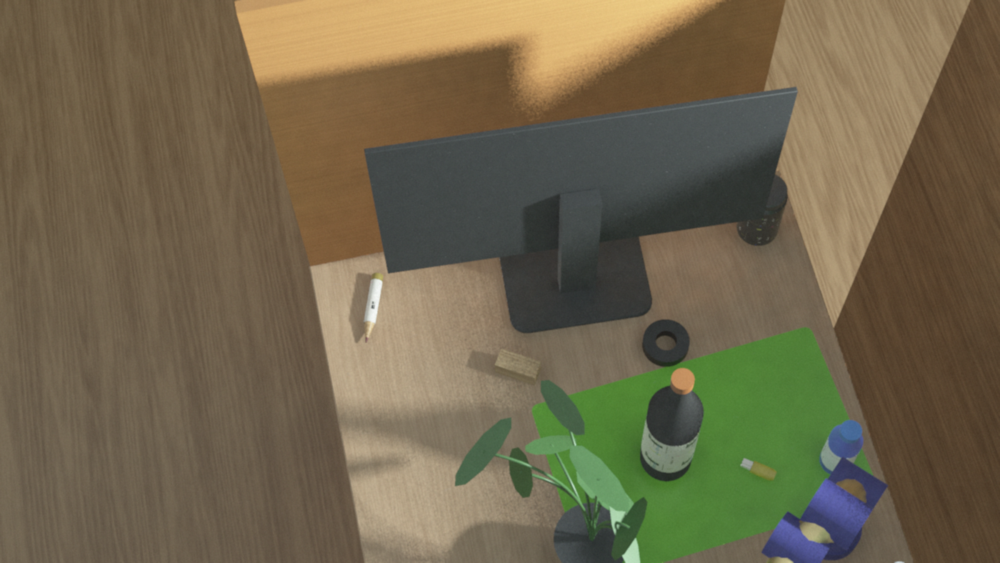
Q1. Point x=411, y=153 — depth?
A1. 6.6 feet

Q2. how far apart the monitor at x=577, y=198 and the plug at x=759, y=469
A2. 1.6 feet

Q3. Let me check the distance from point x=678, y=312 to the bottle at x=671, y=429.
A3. 1.1 feet

